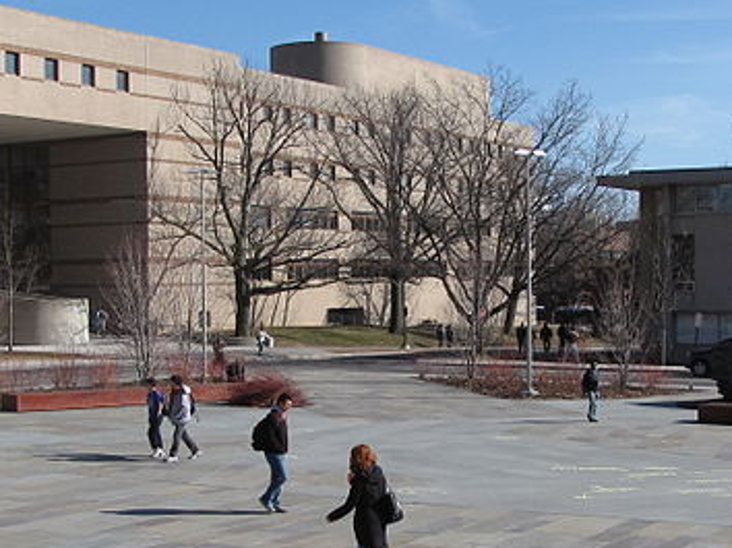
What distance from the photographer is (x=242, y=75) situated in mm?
71475

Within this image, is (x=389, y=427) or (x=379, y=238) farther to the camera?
(x=379, y=238)

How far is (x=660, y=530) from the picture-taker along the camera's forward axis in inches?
618

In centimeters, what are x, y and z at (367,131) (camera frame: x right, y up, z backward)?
(7, 825, -7742)

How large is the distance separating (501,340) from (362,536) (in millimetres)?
60192

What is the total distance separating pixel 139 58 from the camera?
69.4 meters

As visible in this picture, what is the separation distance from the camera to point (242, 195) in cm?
6972

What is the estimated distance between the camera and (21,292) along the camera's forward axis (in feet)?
224

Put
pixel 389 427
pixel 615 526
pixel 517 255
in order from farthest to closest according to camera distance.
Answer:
pixel 517 255 > pixel 389 427 > pixel 615 526

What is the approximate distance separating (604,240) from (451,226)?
854cm

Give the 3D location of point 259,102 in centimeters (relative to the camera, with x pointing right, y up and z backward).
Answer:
(-563, 906, -7077)

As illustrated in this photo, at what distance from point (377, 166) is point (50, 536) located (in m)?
58.7

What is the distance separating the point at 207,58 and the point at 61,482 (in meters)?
55.7

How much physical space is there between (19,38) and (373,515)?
55.8 m

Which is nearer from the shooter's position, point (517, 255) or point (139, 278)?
point (139, 278)

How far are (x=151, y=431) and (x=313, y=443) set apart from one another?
3.81 meters

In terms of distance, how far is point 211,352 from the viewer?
1710 inches

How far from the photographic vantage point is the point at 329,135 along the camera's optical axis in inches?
3135

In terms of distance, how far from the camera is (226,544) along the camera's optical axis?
48.8 ft

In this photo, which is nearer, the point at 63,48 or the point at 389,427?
the point at 389,427

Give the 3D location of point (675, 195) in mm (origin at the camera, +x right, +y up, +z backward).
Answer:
(13272, 3357, -56990)

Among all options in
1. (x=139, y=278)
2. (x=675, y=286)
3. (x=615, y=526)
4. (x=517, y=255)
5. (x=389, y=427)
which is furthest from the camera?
(x=517, y=255)

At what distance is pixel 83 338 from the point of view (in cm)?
6489
